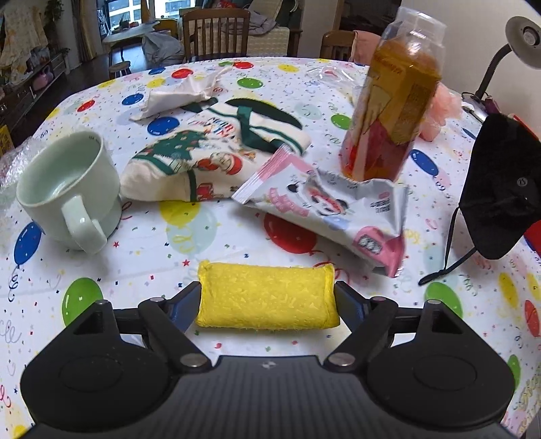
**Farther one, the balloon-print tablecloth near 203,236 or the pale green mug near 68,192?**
balloon-print tablecloth

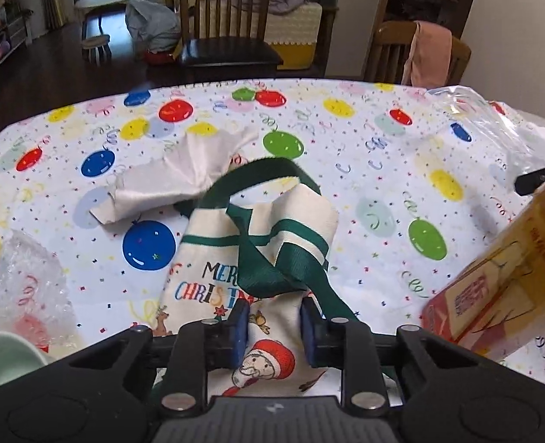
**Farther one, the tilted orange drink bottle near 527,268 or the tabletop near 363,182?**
tabletop

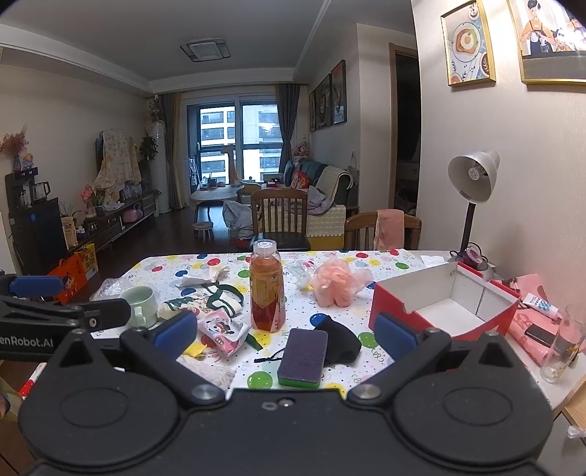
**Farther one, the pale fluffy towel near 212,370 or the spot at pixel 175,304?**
spot at pixel 175,304

